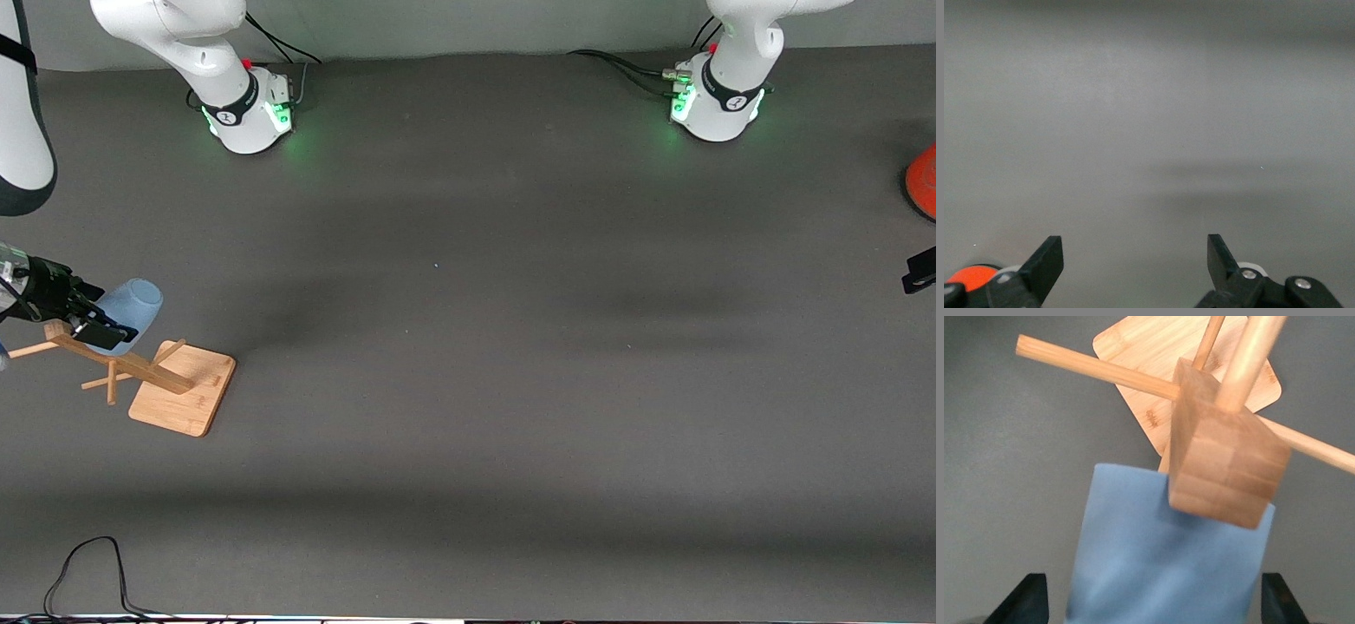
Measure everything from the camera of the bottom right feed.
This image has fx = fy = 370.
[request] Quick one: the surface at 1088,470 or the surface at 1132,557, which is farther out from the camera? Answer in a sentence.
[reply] The surface at 1088,470 sits farther back.
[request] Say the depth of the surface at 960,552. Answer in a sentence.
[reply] Its depth is about 516 millimetres.
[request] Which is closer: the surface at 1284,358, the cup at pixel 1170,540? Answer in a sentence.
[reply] That's the cup at pixel 1170,540.
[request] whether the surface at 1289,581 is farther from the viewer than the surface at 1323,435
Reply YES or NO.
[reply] YES
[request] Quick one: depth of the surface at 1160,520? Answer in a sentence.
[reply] It's about 120 millimetres away.
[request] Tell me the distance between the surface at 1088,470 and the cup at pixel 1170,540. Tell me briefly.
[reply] Roughly 353 millimetres.
